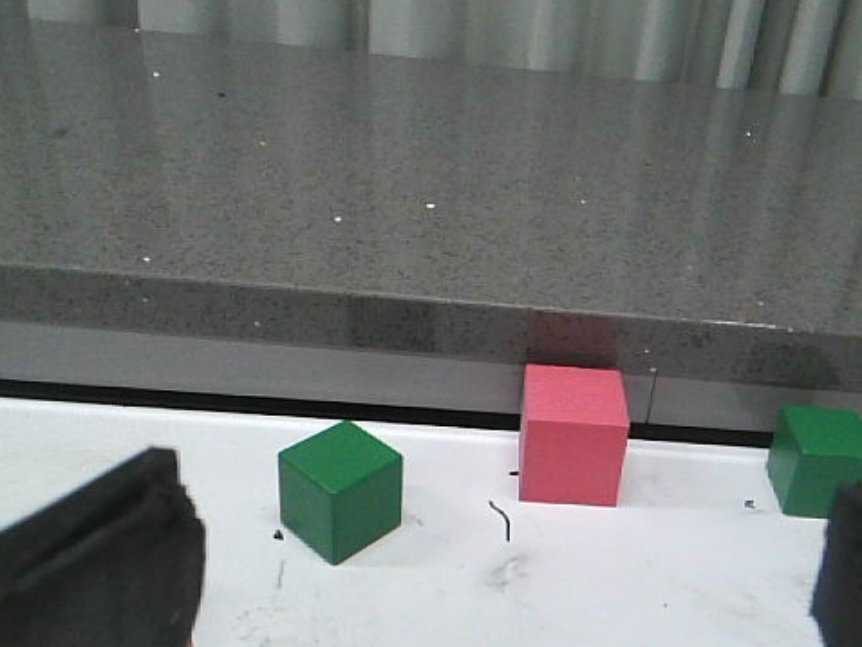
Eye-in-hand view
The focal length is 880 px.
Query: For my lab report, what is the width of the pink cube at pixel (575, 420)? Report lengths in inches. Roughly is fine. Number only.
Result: 2
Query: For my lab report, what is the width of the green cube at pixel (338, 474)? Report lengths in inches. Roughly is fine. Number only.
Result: 3
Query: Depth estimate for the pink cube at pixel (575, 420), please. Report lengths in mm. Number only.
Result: 500
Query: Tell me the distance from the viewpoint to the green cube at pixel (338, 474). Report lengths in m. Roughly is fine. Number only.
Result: 0.46
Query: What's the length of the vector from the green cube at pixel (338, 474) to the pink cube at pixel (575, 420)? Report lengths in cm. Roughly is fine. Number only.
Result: 13
